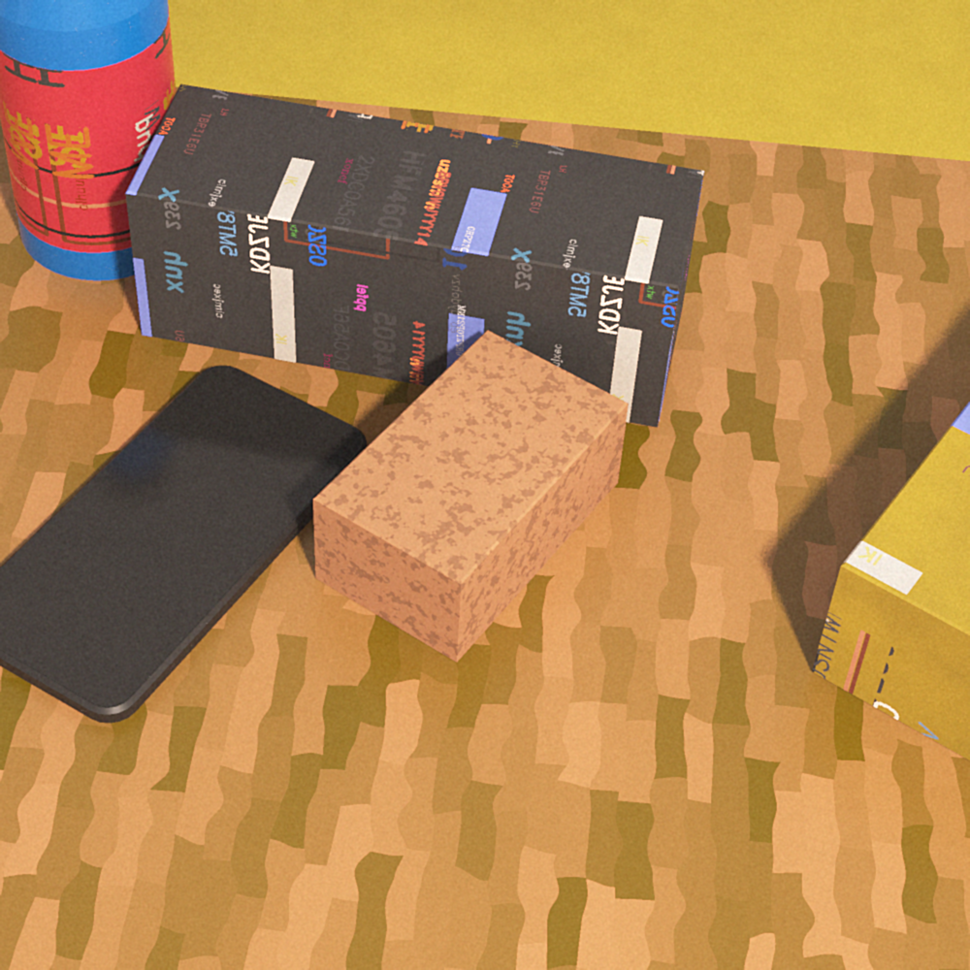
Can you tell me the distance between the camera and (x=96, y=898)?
0.630 m

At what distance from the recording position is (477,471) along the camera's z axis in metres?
0.694

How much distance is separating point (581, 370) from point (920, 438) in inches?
5.23

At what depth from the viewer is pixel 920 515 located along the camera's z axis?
2.198ft

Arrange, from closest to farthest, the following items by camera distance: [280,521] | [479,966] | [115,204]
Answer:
1. [479,966]
2. [280,521]
3. [115,204]

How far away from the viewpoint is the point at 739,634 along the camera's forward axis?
708 mm

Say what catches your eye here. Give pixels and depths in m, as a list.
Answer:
- box [468,493]: 0.688 m

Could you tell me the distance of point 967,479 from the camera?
2.235 feet

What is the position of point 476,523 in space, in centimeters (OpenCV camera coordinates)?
(-0.3, 1.3, 67.9)

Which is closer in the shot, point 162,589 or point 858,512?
point 162,589

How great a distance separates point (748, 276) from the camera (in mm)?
830

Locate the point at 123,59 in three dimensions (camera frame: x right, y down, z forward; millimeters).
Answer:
(-131, -154, 740)

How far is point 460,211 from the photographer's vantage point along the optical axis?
738mm

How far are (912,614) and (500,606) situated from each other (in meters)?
0.142

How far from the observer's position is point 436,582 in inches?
26.40

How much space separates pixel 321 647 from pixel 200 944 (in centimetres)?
11.8

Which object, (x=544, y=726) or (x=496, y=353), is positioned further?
(x=496, y=353)

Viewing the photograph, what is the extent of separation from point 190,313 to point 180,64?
5.055 ft
